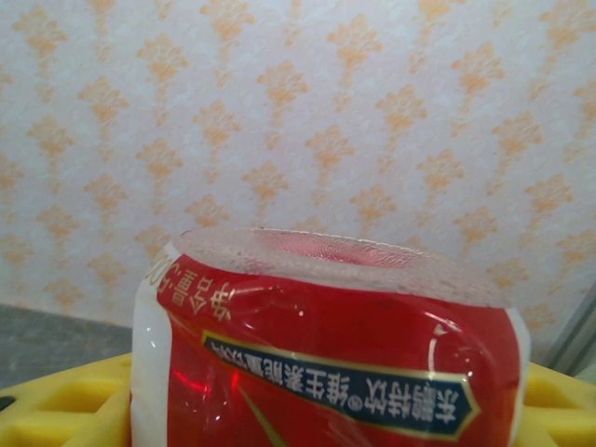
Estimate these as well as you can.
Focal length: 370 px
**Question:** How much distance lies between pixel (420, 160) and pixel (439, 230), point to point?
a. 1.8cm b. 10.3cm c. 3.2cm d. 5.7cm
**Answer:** b.

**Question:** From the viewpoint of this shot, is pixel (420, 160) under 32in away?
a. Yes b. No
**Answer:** a.

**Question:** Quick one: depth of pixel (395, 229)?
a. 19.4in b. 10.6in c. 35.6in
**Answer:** a.

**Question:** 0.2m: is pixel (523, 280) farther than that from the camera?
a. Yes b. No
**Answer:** a.

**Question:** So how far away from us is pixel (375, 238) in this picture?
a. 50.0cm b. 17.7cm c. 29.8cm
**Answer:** a.

